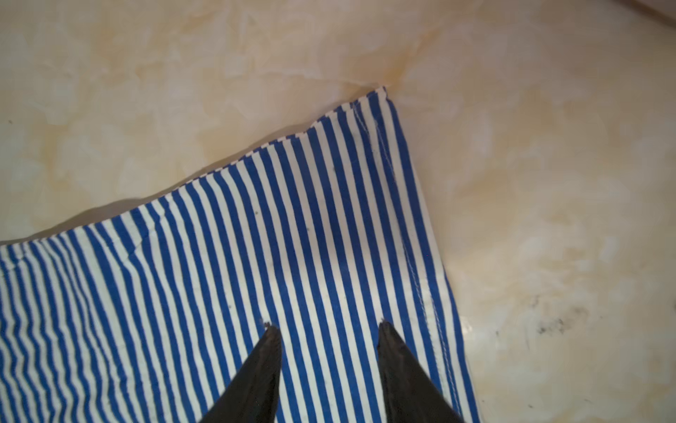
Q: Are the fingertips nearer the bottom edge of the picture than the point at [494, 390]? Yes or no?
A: no
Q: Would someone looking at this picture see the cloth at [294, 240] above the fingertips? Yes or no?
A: yes
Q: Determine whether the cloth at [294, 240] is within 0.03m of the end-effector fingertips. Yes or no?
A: no
